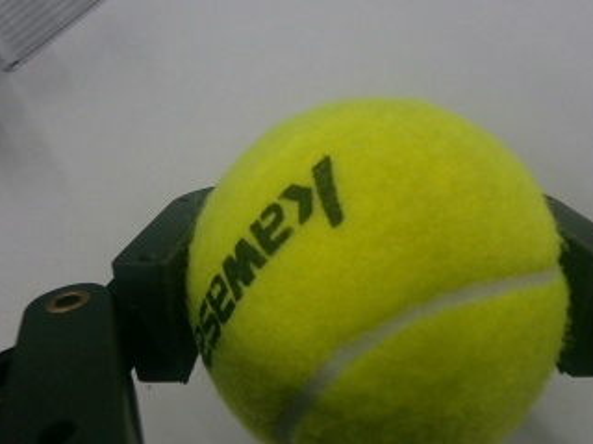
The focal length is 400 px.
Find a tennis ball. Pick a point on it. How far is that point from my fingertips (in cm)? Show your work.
Where the fingertips would meet: at (362, 252), depth ~ 11.2 cm
Tennis ball: at (377, 283), depth ~ 5.4 cm
Ahead = object depth - fingertip depth = 5.4 - 11.2 = -5.8 cm
Right of the fingertips ~ -0.3 cm
Down from the fingertips ~ 0.0 cm
Distance = sqrt(ahead**2 + right**2 + down**2) = sqrt((-5.8)**2 + (-0.3)**2 + 0.0**2) = 5.8 cm
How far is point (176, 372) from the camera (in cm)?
7.8
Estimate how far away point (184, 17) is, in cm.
23.7
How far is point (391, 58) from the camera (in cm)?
18.9
